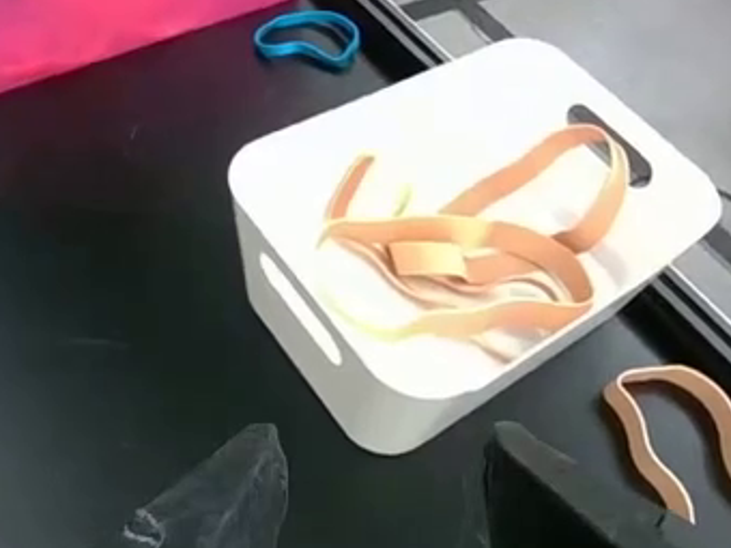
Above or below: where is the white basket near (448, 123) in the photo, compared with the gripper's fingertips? Above.
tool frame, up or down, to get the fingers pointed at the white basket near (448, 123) Up.
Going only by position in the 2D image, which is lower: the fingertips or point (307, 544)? Point (307, 544).
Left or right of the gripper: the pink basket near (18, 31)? Left.
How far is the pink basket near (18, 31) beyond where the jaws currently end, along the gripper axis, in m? Around 0.315 metres.
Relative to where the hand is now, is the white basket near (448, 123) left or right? Right.
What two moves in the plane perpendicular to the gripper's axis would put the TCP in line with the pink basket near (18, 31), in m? 0.178 metres left; 0.082 metres up.
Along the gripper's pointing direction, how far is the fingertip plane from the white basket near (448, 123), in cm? Around 27.6 centimetres.
